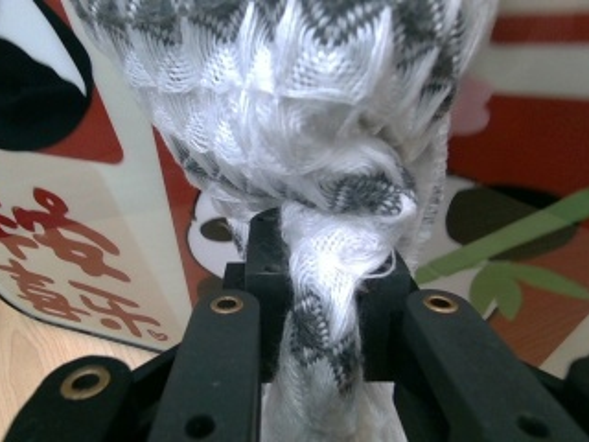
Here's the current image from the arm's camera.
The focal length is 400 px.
Check which of the spot at (x=192, y=56) and the spot at (x=582, y=232) is farther from the camera. -> the spot at (x=582, y=232)
Check which of the spot at (x=39, y=111) and the bunched white-and-grey cloth near (x=321, y=139) is farther from the camera. -> the spot at (x=39, y=111)
Check which of the spot at (x=532, y=52) and the spot at (x=46, y=306) is farther from the camera. -> the spot at (x=46, y=306)
Check which of the spot at (x=118, y=46) and the spot at (x=146, y=185) is farther from the camera. -> the spot at (x=146, y=185)
What is the direct line distance between the bunched white-and-grey cloth near (x=321, y=139) and the spot at (x=39, y=111)? No need to be exact. Spell it out. -> ten centimetres
